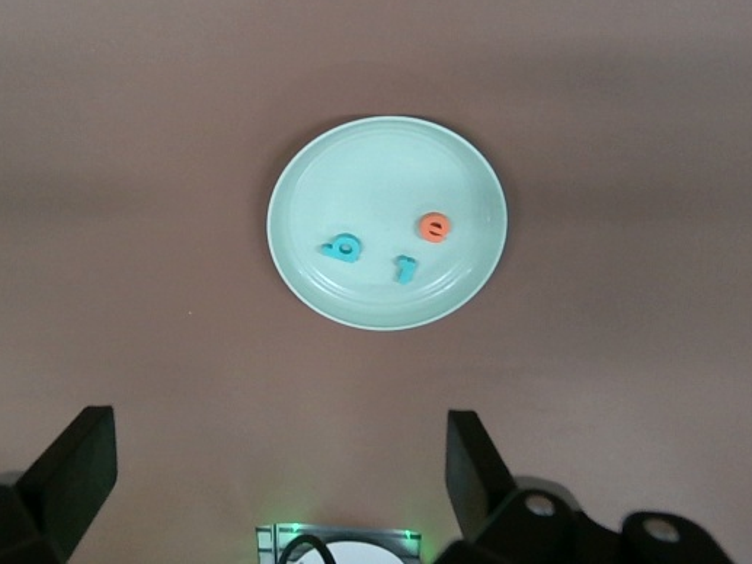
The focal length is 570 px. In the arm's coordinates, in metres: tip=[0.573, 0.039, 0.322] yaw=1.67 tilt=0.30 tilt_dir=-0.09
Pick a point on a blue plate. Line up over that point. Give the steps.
Blue plate: at (373, 175)
Spot straight below the gripper: (326, 139)
Error right in the picture ≈ 0.038 m
Error up in the picture ≈ -0.034 m
Picture right, in the arm's axes = (cos(yaw), sin(yaw)) = (cos(1.67), sin(1.67)) = (-0.099, 0.995)
Picture up, in the arm's axes = (-sin(yaw), cos(yaw)) = (-0.995, -0.099)
Move = error right × picture right + error up × picture up = 0.038 × (-0.099, 0.995) + (-0.034) × (-0.995, -0.099) = (0.030, 0.041) m
Goal = tip + move = (0.573, 0.039) + (0.030, 0.041) = (0.603, 0.080) m
Distance to move = √(0.030² + 0.041²) = 0.051 m
Lined up to begin with (within 0.02 m)? 0.051 ≥ 0.02, so no
